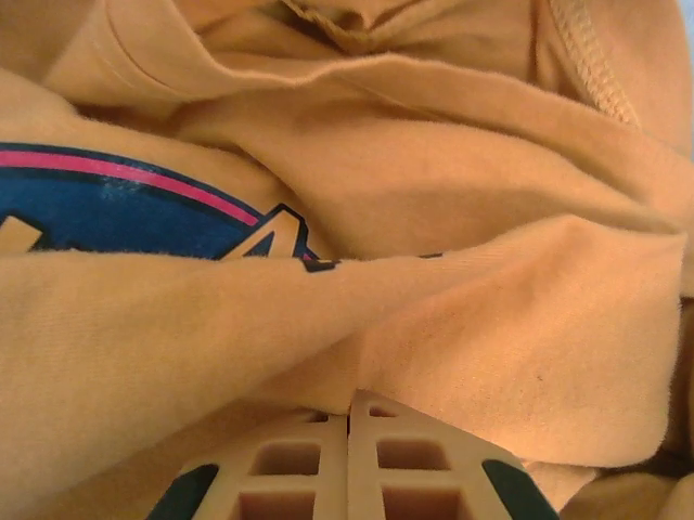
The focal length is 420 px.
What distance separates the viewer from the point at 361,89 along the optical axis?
4.06 inches

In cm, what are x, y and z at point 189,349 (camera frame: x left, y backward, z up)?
(2.6, -7.2, -1.6)

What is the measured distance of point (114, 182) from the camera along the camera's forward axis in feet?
0.293

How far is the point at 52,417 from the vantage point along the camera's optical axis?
0.219 ft

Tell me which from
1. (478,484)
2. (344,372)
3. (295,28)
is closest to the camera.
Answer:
(478,484)

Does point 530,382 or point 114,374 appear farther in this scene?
point 530,382

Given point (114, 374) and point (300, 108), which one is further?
point (300, 108)

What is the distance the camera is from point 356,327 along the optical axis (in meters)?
0.081

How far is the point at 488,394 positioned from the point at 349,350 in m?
0.033

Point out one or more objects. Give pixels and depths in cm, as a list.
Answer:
- t-shirt [455, 184]: 10.1 cm

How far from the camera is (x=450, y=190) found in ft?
0.333

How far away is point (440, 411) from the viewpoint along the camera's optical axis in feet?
0.296

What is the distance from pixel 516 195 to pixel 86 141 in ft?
0.318

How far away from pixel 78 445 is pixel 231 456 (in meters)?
0.026

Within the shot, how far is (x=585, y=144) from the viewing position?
10.7cm

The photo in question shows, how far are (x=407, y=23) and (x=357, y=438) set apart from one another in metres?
0.101

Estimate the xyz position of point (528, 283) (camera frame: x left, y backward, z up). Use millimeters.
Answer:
(-41, -93, -6)

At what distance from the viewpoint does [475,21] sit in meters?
0.115
